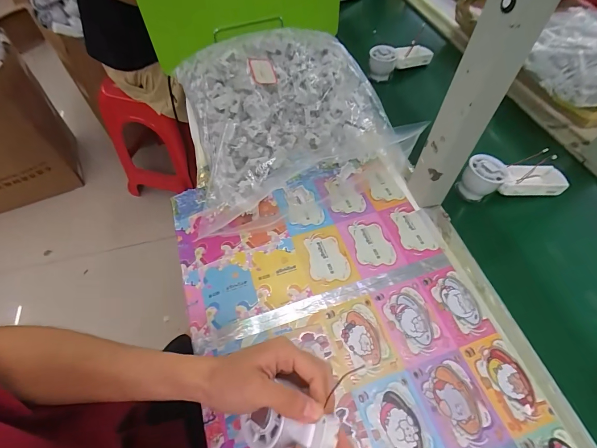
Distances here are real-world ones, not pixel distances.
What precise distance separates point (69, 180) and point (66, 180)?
0.47 inches

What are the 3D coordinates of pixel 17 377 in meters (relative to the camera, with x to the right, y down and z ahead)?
(-0.249, 0.136, 0.285)

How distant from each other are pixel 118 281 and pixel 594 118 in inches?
57.72

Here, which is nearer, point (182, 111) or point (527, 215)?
point (527, 215)

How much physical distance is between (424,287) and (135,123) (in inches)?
47.44

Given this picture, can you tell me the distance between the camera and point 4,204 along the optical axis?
4.497 feet

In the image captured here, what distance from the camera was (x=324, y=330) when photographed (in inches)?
14.79

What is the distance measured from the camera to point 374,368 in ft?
1.160

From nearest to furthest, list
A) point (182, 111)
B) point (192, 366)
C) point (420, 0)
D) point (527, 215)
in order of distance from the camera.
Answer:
point (192, 366) → point (527, 215) → point (420, 0) → point (182, 111)

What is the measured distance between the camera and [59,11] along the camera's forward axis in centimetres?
139.0

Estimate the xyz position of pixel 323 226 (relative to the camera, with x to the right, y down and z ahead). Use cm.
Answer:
(3.6, 0.3, 45.9)

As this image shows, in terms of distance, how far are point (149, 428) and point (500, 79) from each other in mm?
585

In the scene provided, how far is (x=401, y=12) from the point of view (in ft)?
3.564

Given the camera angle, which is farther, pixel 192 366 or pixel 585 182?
pixel 585 182

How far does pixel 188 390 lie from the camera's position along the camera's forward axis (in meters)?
0.282

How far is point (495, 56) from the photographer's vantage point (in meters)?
0.300

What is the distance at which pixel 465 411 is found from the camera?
12.98 inches

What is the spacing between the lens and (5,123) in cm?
118.5

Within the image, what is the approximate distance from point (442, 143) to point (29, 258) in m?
1.513

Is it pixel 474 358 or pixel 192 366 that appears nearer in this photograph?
pixel 192 366

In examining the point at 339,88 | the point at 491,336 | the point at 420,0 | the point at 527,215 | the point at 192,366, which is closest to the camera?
the point at 192,366

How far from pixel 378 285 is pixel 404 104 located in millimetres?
540

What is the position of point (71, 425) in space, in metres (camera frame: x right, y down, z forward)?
(-0.231, 0.205, 0.329)
